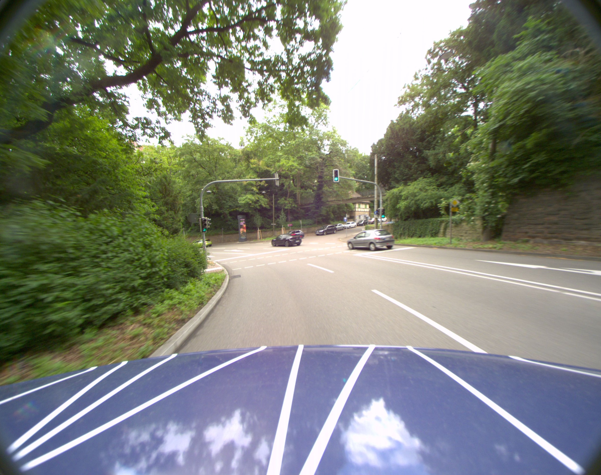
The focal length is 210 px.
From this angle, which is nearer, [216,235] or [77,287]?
[77,287]

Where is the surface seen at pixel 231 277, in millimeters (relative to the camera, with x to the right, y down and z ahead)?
(-3462, 1830, 10427)

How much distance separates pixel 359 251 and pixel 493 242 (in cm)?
722

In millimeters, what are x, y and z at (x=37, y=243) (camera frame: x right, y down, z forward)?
(-3950, 60, 3158)

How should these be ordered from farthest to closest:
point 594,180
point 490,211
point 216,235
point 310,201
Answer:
point 310,201
point 216,235
point 490,211
point 594,180

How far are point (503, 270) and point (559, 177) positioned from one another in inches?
223

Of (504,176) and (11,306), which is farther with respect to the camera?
(504,176)

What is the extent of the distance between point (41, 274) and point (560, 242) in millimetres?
15509

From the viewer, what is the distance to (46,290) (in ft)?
8.89

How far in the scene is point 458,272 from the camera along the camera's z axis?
7047 millimetres

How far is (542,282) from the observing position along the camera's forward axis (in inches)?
215

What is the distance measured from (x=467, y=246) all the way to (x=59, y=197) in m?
17.4

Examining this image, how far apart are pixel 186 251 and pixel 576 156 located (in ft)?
50.5

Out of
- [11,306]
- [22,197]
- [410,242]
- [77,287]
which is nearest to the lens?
[11,306]

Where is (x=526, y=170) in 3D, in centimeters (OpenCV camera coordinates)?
(1032, -319, 969)

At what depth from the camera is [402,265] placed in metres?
9.11

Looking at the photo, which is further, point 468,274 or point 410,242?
point 410,242

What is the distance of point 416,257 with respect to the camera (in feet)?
35.5

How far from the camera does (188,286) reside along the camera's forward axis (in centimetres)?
642

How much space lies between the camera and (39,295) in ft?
8.42

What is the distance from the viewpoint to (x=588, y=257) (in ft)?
24.1

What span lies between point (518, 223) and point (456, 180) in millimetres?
14567

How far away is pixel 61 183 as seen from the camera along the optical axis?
7.10m
